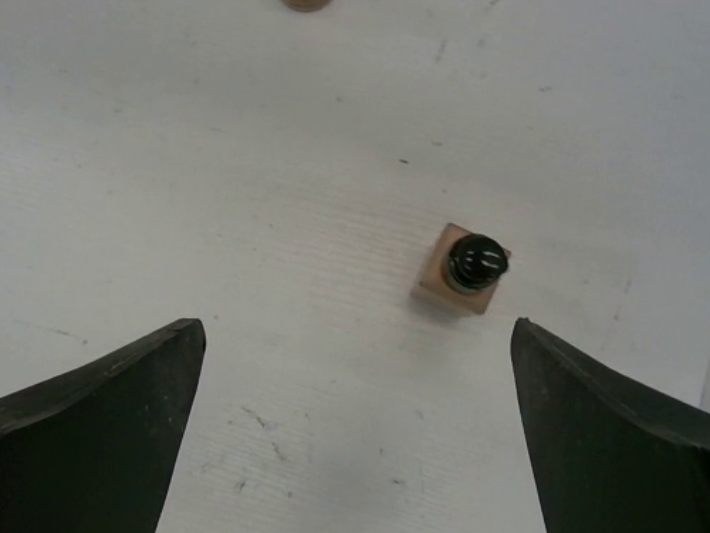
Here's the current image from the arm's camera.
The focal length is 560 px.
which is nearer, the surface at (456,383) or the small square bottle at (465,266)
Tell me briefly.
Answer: That would be the small square bottle at (465,266).
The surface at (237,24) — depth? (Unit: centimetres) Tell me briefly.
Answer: Approximately 32.5 centimetres.
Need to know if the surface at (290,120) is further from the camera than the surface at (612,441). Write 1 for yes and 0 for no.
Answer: 1
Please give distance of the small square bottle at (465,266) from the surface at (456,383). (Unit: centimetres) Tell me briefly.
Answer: I'd say 10.6 centimetres.
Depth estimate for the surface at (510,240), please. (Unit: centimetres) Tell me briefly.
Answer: The surface at (510,240) sits about 30.5 centimetres away.
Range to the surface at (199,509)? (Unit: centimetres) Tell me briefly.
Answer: Approximately 29.6 centimetres.
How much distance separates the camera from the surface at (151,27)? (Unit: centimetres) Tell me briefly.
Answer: I'd estimate 32.6 centimetres.
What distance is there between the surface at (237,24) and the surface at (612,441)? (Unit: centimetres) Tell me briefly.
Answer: Looks like 31.2 centimetres.
